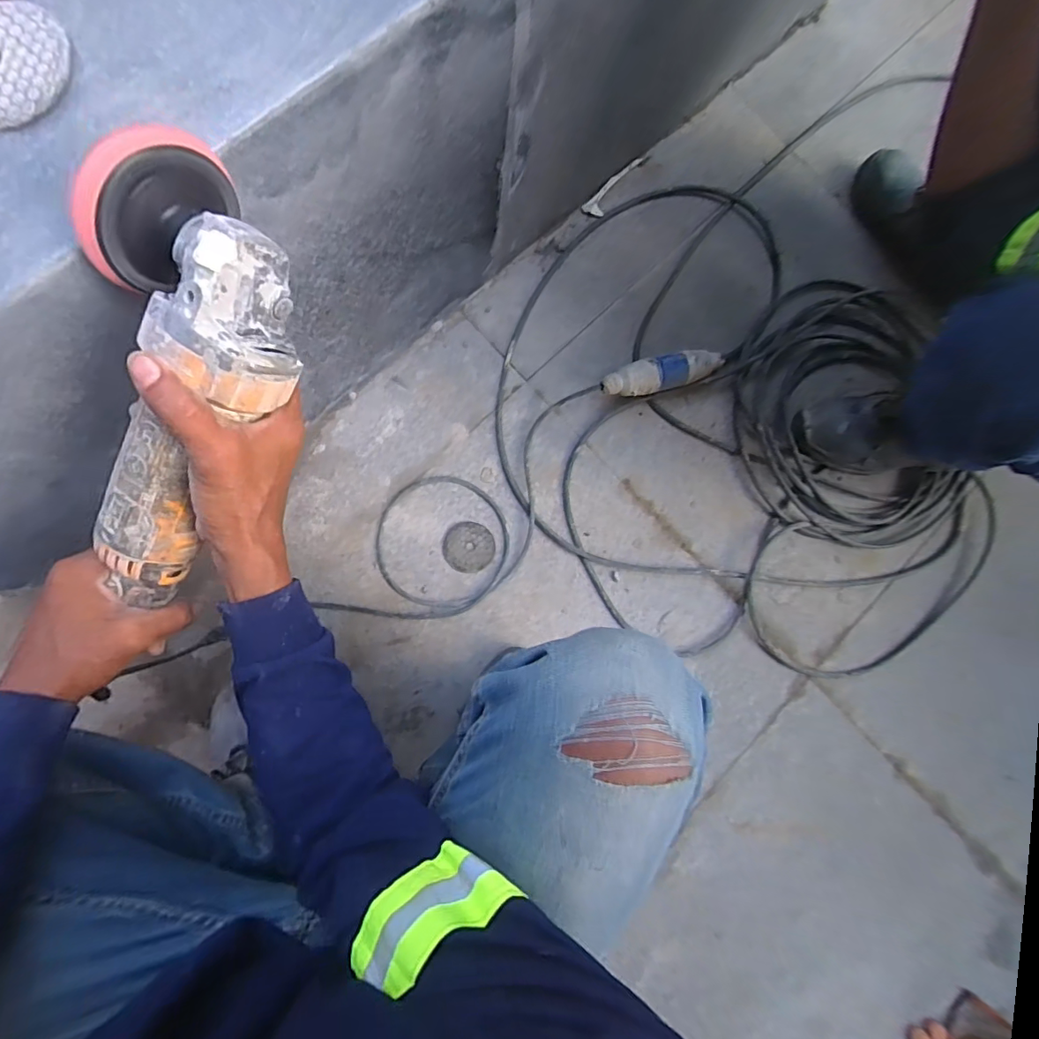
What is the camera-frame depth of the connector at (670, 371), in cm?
71.7
